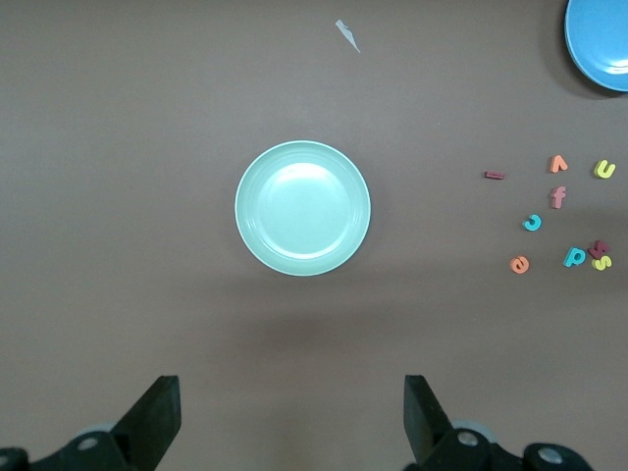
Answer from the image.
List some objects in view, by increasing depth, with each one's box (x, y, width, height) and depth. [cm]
colorful plastic letter: [550, 155, 18, 18]; 56.7 cm
colorful plastic letter: [594, 160, 22, 19]; 57.0 cm
colorful plastic letter: [551, 186, 15, 23]; 57.3 cm
mint green plate: [235, 140, 136, 136]; 57.4 cm
colorful plastic letter: [523, 214, 19, 18]; 58.0 cm
colorful plastic letter: [588, 240, 21, 20]; 58.4 cm
colorful plastic letter: [563, 247, 23, 21]; 58.6 cm
colorful plastic letter: [592, 255, 20, 16]; 58.7 cm
colorful plastic letter: [510, 256, 20, 18]; 59.1 cm

